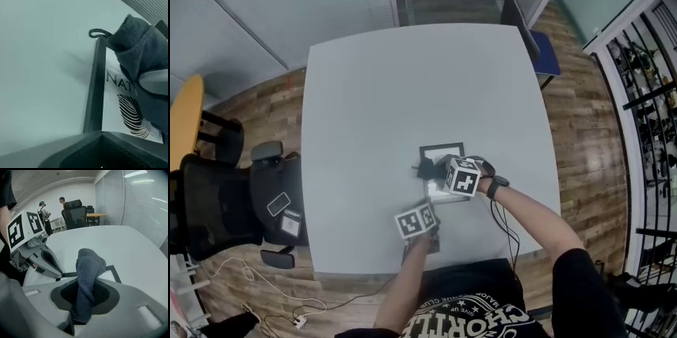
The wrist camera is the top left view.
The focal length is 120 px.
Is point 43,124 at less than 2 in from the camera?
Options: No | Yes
No

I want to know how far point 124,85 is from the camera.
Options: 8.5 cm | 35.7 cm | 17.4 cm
17.4 cm

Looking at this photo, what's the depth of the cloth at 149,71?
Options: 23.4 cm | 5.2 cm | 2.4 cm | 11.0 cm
11.0 cm

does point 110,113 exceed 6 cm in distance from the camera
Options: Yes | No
Yes

